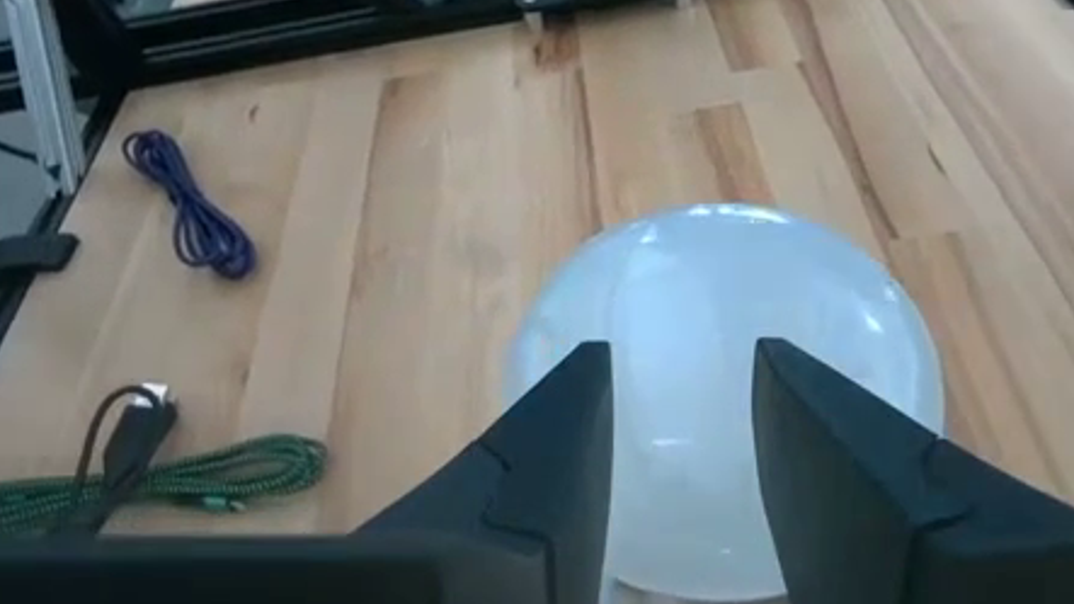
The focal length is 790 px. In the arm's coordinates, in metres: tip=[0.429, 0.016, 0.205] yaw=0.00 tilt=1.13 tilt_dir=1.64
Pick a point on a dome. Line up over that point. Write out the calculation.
Dome: pixel (728, 379)
Spot straight below the gripper: (703, 512)
Gap right in the image ≈ 0.007 m
Gap up in the image ≈ 0.026 m
Image right, in the arm's axes = (cos(yaw), sin(yaw)) = (cos(0.00), sin(0.00)) = (1.000, 0.000)
Image up, in the arm's axes = (-sin(yaw), cos(yaw)) = (0.000, 1.000)
Move = gap right × image right + gap up × image up = 0.007 × (1.000, 0.000) + 0.026 × (0.000, 1.000) = (0.007, 0.026) m
Target = tip + move = (0.429, 0.016) + (0.007, 0.026) = (0.436, 0.042) m
Length of the move = √(0.007² + 0.026²) = 0.027 m
Lined up before the move (within 0.02 m)? 0.027 ≥ 0.02, so no
